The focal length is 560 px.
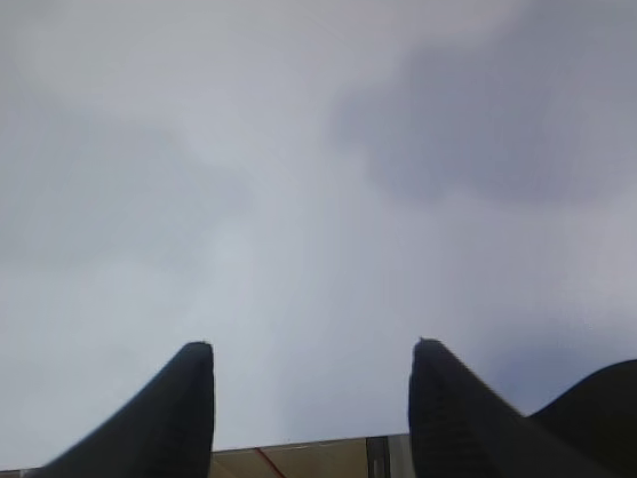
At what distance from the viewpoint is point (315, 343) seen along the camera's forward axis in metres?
0.253

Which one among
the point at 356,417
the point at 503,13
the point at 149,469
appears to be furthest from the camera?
the point at 356,417

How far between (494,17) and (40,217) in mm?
212

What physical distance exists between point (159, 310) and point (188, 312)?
0.51 inches

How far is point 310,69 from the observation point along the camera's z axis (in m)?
0.236

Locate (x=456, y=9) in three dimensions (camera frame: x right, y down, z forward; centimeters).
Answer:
(5.6, -9.4, 23.2)

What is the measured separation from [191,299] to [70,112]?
0.316ft

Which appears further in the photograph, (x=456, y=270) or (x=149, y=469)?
(x=456, y=270)

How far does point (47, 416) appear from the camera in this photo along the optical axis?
10.28 inches

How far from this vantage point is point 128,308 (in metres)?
0.252

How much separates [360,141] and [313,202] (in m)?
0.033

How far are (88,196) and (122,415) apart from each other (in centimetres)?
18.0

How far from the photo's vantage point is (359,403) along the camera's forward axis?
0.256m

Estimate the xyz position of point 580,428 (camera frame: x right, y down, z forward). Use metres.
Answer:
(0.115, 0.083, 0.254)

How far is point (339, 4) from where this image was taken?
23.3 centimetres

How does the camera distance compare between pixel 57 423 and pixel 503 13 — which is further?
pixel 57 423

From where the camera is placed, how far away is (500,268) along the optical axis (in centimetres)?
24.6

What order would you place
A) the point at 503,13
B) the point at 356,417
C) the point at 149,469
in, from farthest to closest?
the point at 356,417, the point at 503,13, the point at 149,469

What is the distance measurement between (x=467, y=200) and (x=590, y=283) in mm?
63

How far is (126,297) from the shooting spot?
252 millimetres

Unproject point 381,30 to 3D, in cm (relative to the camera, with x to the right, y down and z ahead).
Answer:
(2.6, -8.6, 23.4)

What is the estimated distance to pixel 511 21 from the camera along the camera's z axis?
232mm
